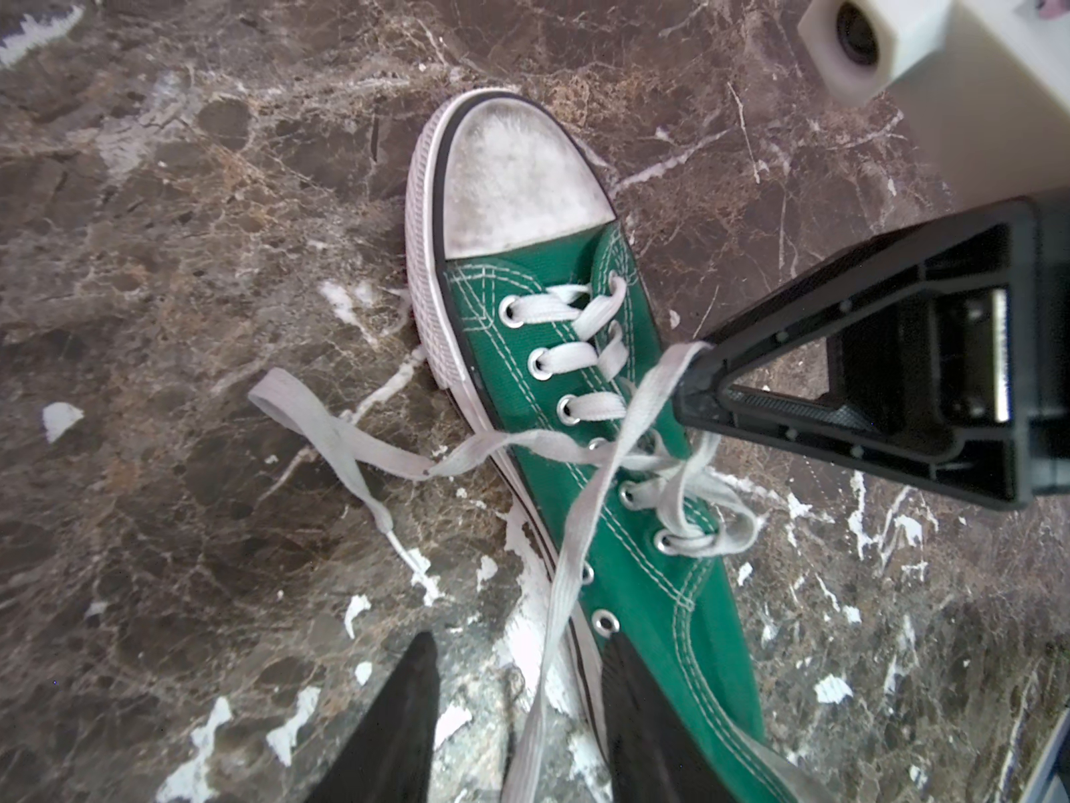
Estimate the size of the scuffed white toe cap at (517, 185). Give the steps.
Real size ~ 4.7 cm
Opposite edges: (495, 98), (532, 244)
Apparent size = sqrt((532 - 495)**2 + (244 - 98)**2) = 151 px
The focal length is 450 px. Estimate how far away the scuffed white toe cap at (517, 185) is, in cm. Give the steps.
Distance = focal length * real size / apparent size = 450 * 4.7 / 151 = 14.0 cm
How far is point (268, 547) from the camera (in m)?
0.146
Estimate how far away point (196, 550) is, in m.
0.138
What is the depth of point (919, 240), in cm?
10.2
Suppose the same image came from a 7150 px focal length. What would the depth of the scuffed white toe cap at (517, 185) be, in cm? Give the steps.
Distance = focal length * real size / apparent size = 7150 * 4.7 / 151 = 222.5 cm
